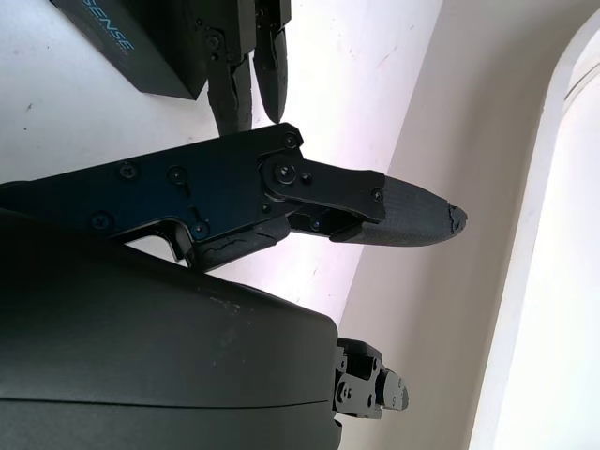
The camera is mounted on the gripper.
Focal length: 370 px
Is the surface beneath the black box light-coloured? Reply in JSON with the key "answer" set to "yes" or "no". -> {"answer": "yes"}
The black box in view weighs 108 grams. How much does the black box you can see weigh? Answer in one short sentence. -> The black box weighs 108 grams.
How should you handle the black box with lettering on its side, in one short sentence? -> Grip it gently by its opposite sides so it isn't crushed or scratched.
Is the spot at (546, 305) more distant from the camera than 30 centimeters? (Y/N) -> Y
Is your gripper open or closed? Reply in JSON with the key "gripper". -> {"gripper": "open"}
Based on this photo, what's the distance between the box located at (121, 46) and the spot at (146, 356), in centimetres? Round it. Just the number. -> 15
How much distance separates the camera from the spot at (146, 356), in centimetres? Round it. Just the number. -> 6
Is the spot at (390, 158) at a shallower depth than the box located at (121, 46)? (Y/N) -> N
